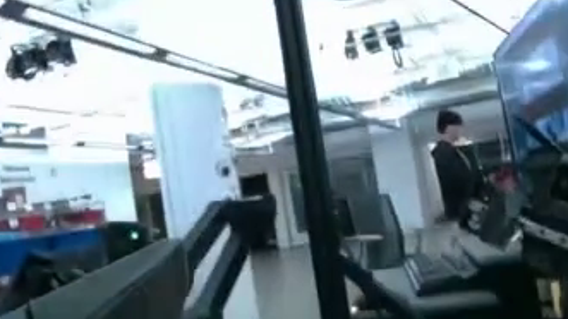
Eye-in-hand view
1. Which lies at the greater depth: pixel (481, 256) or pixel (410, 208)?
pixel (410, 208)
2. Taking depth into account, what's the distance between pixel (189, 148) and pixel (6, 71), in m? Digits only.
1.75
3. distance camera pixel (493, 26)
Measure in m. Digits only.
4.77
4. Kindly provide the distance between pixel (481, 256) and pixel (79, 136). Measure in m. Digits only.
4.55
5. Distance from pixel (410, 208) to pixel (227, 158), in m? Digits only.
1.63
